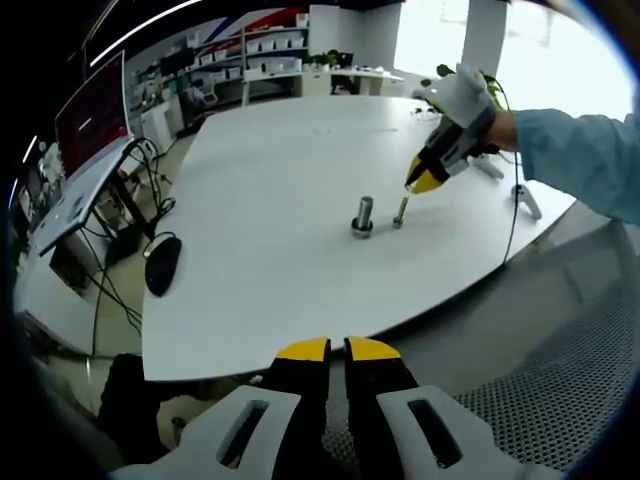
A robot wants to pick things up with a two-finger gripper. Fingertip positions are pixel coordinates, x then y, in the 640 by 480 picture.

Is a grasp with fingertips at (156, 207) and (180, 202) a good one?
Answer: Yes

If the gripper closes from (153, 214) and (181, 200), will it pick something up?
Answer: Yes

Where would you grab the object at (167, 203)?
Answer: [[153, 214], [181, 199]]

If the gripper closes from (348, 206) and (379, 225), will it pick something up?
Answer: Yes

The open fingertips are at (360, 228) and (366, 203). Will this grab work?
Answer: Yes

